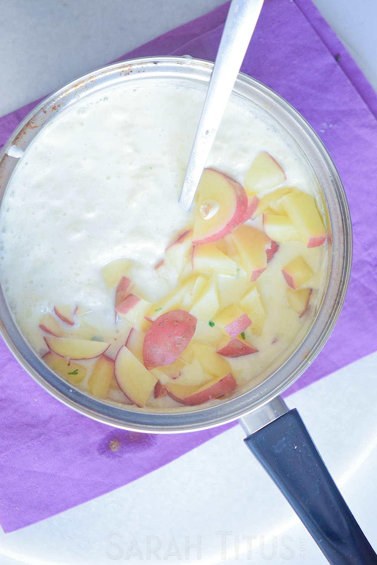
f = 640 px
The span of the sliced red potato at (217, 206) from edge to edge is 1 inch.
